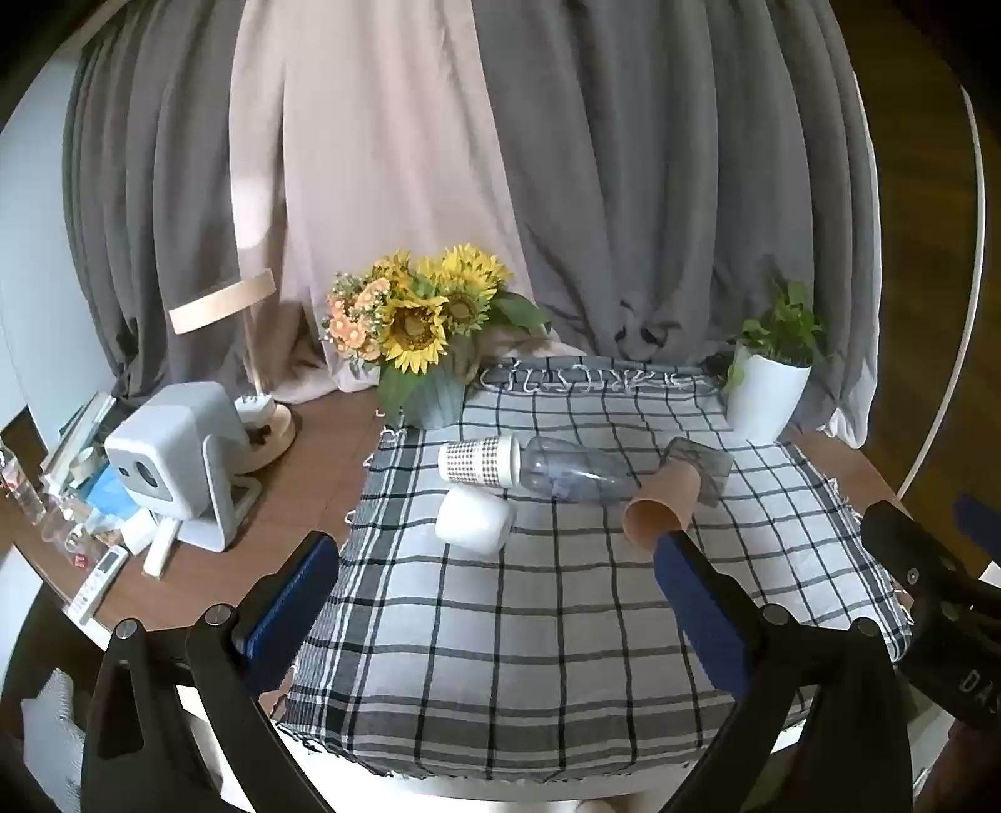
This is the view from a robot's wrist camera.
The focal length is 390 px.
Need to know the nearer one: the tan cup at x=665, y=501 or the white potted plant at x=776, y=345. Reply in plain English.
Comparing how far the tan cup at x=665, y=501 and the white potted plant at x=776, y=345 are from the camera, the nearer is the tan cup.
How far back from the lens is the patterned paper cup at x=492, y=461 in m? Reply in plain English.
The depth of the patterned paper cup at x=492, y=461 is 0.450 meters.
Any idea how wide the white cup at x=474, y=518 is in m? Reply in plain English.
Width-wise, the white cup at x=474, y=518 comes in at 0.074 meters.
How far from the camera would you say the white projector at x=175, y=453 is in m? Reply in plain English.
From the lens, the white projector at x=175, y=453 is about 0.308 meters away.
